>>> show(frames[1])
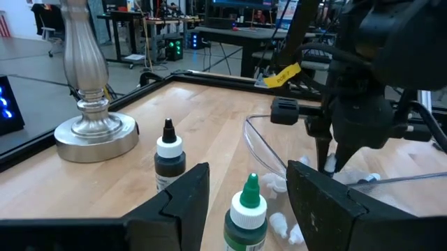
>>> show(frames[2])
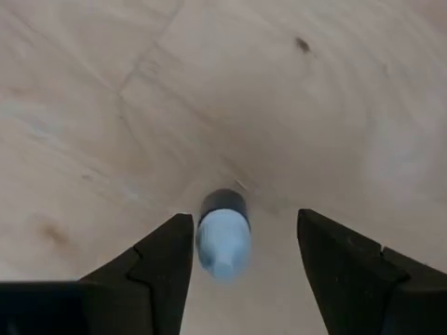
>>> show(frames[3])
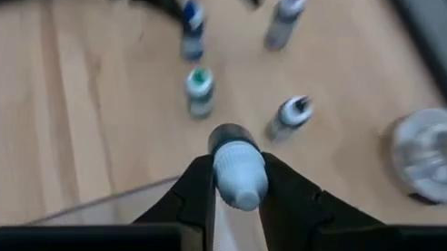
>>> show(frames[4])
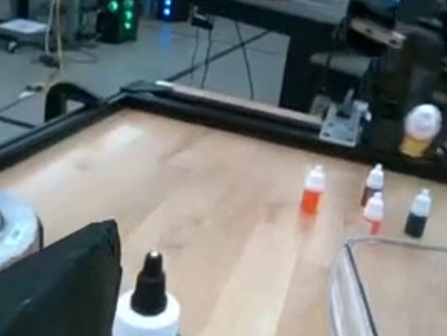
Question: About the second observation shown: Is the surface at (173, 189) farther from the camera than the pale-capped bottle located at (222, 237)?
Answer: yep

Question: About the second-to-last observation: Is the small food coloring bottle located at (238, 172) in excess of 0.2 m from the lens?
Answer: nope

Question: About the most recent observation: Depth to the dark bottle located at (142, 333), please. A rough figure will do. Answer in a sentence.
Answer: The scene depth at the dark bottle located at (142, 333) is 0.2 m.

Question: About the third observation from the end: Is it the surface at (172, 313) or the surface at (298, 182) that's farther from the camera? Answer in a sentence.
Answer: As for the surface at (172, 313) and the surface at (298, 182), the farther away is the surface at (298, 182).

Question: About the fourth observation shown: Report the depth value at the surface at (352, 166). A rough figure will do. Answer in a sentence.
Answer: Measured from the camera, the surface at (352, 166) is 0.7 m away.

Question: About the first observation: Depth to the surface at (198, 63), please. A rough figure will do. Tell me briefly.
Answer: The depth of the surface at (198, 63) is 3.7 m.

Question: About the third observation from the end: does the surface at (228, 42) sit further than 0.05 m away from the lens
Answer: yep

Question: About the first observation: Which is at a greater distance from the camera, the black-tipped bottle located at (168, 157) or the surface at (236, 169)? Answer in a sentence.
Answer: Of the pair the black-tipped bottle located at (168, 157) and the surface at (236, 169), the one farther out is the surface at (236, 169).

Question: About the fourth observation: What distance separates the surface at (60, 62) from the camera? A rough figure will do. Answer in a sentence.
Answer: Along the camera's viewing axis, the surface at (60, 62) is 3.5 m out.

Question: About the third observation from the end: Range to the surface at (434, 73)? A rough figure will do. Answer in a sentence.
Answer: The distance between the lens and the surface at (434, 73) is 0.1 m.

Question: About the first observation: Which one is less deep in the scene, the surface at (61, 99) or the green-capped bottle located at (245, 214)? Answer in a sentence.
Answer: Between the surface at (61, 99) and the green-capped bottle located at (245, 214), the one closer to the camera is the green-capped bottle located at (245, 214).

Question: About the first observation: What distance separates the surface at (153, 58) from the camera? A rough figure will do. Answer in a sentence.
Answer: The distance between the lens and the surface at (153, 58) is 3.5 m.

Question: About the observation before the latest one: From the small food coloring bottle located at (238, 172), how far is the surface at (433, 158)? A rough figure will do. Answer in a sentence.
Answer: The segment joining the small food coloring bottle located at (238, 172) and the surface at (433, 158) has a length of 0.4 m.

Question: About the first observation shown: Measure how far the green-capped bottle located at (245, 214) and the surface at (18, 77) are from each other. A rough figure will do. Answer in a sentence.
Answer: The straight-line distance between the green-capped bottle located at (245, 214) and the surface at (18, 77) is 3.9 m.

